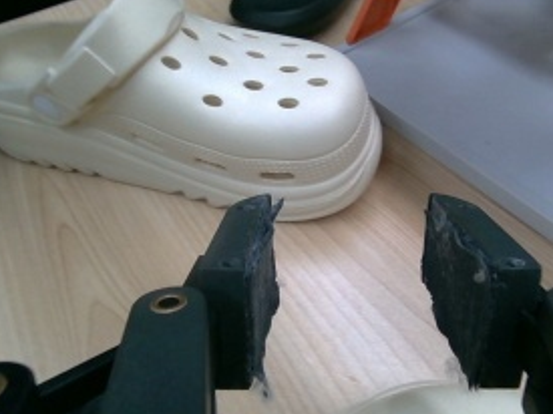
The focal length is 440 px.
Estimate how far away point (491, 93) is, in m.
0.28
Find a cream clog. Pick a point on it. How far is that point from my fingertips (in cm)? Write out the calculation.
Where the fingertips would meet: at (349, 232), depth ≈ 11.2 cm
Cream clog: at (157, 99), depth ≈ 20.8 cm
Forward = object depth - fingertip depth = 20.8 - 11.2 = 9.6 cm
Right of the fingertips ≈ -8.4 cm
Down from the fingertips ≈ -5.8 cm
Distance = √(forward² + right² + down²) = √(9.6² + (-8.4)² + (-5.8)²) = 14.0 cm
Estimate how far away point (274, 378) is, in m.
0.19
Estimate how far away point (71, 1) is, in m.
0.41
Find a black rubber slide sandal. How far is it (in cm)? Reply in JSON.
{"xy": [288, 1], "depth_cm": 33.4}
